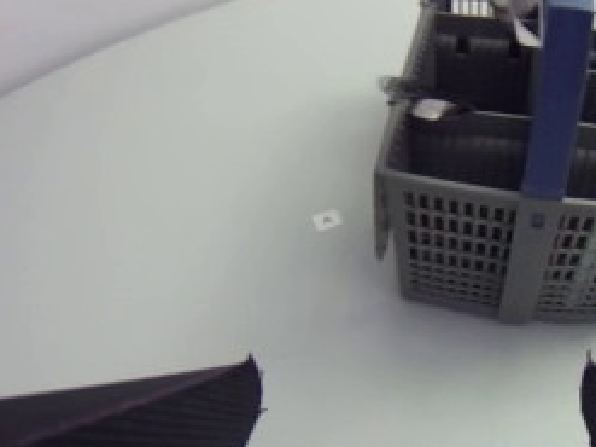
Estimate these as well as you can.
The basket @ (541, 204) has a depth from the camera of 22 centimeters.
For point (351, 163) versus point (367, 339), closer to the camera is point (367, 339).
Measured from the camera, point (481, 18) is 33 centimeters away.
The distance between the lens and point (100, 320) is 38 centimeters.
